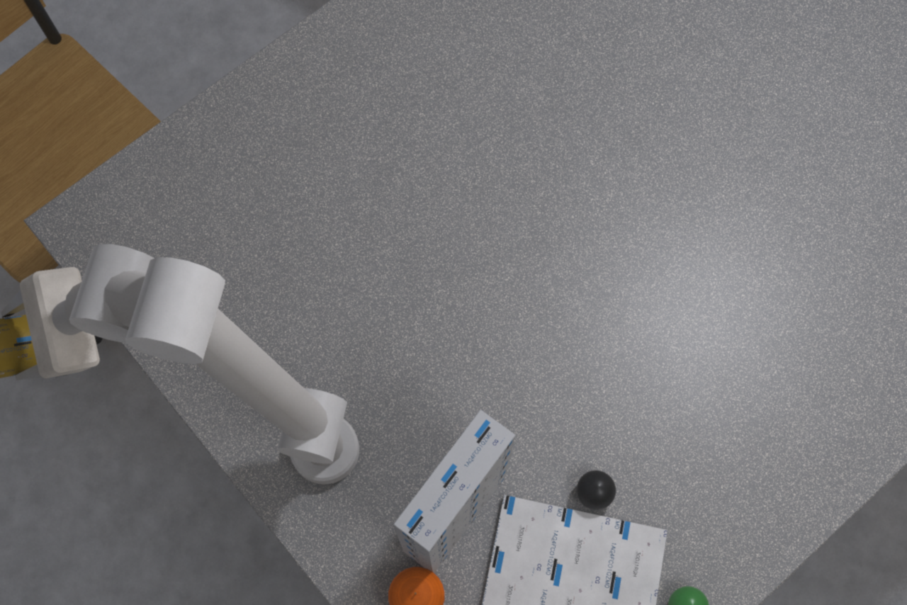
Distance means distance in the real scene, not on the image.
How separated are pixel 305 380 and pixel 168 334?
25.82 inches

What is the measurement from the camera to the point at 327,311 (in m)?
1.75

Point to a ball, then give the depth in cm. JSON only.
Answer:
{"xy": [596, 489], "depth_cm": 160.9}

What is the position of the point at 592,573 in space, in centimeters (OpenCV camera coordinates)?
(19.7, 38.5, 161.2)

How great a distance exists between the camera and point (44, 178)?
2.35 m

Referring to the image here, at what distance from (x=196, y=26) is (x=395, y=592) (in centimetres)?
192.4

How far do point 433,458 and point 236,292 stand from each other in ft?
1.32

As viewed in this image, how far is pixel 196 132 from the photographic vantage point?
1.85m

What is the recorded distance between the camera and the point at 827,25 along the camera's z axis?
1917 millimetres

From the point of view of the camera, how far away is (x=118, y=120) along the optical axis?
2.40 m

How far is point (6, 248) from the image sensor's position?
2303 mm

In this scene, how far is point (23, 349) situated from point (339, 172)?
60.6cm

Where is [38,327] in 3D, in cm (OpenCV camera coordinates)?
(-47.3, 2.9, 129.5)

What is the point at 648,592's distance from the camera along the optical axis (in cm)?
160.4

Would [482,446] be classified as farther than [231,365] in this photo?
Yes

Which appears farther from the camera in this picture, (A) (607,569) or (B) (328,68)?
(B) (328,68)

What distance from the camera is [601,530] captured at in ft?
5.35

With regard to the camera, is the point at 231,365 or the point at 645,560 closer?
the point at 231,365
